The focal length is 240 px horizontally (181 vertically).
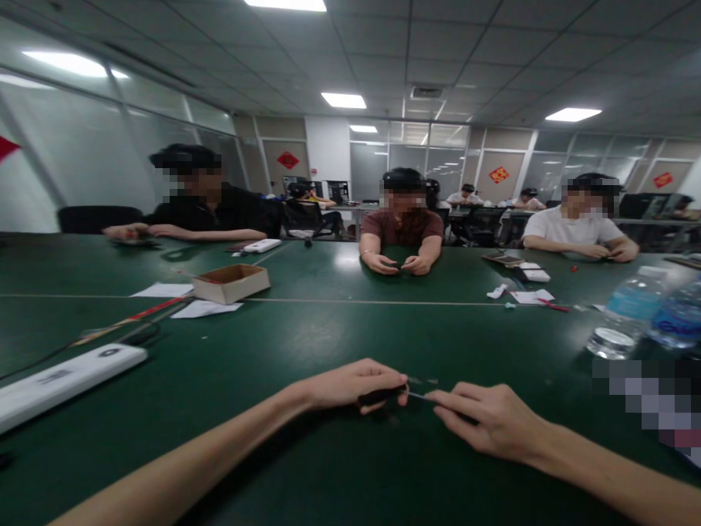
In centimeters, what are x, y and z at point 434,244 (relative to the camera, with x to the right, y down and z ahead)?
(35.4, -10.3, 95.1)

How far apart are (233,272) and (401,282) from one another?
465mm

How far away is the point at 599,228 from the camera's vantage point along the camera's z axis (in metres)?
1.05

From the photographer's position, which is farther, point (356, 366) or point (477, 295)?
point (477, 295)

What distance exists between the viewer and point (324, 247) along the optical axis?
1.12 metres

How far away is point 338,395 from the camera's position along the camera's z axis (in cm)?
28.1

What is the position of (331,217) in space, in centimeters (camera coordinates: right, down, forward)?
(-20.4, -76.8, 314.8)

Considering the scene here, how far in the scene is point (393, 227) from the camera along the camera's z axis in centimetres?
113.3

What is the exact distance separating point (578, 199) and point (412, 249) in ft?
3.13

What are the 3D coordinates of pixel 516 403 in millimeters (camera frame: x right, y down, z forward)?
(181, 205, 228)

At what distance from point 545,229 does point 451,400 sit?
1.32m

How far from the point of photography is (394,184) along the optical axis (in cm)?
104.1

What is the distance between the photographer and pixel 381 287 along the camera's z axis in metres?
0.69

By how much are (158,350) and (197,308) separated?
0.15m

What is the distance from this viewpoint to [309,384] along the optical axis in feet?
0.97

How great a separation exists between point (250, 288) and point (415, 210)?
819 millimetres

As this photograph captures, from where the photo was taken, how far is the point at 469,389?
0.26 metres

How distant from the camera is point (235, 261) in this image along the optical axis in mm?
985

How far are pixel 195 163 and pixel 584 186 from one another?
1.87m
